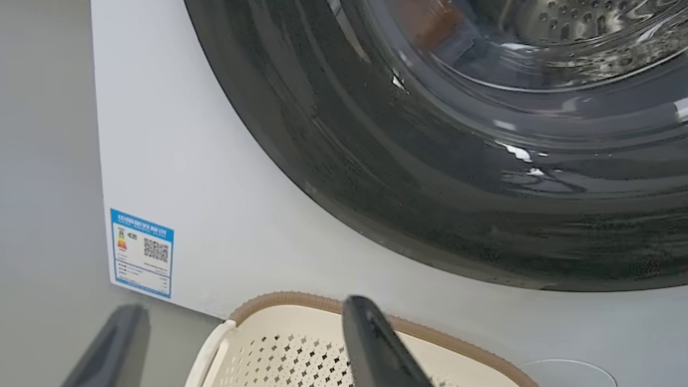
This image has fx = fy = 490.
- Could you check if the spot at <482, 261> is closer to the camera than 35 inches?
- yes
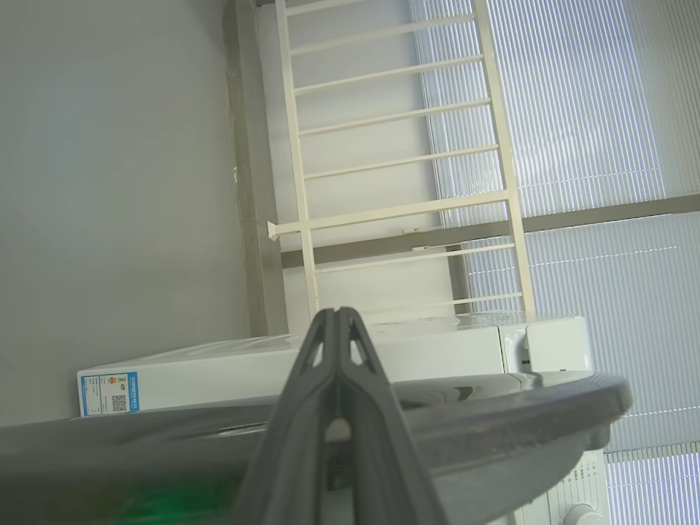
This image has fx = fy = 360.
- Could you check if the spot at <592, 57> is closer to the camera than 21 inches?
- no
